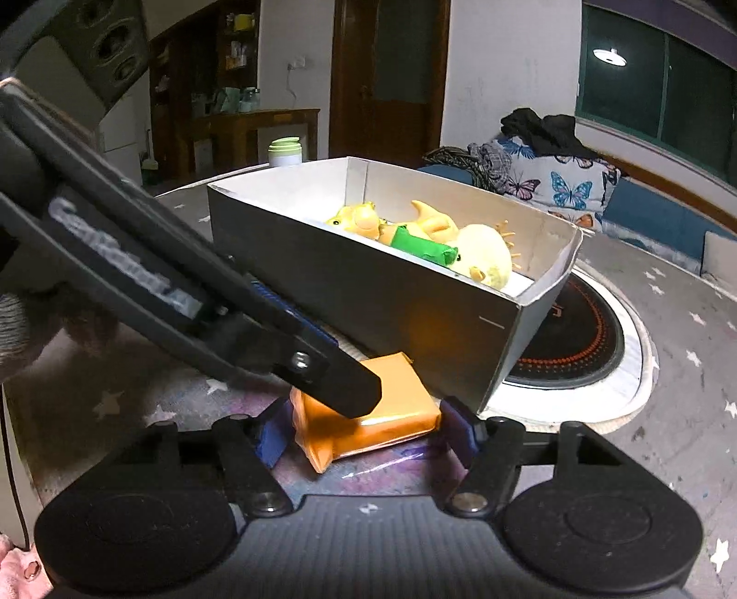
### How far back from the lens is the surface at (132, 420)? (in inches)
Around 5.9 inches.

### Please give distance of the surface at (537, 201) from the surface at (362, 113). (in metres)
Around 1.536 metres.

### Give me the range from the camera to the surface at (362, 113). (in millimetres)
Around 2214 millimetres.

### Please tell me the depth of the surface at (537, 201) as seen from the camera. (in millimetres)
Around 1365 millimetres.

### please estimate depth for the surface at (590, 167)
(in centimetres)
Around 122.3 centimetres.

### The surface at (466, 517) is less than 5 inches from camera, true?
Yes.

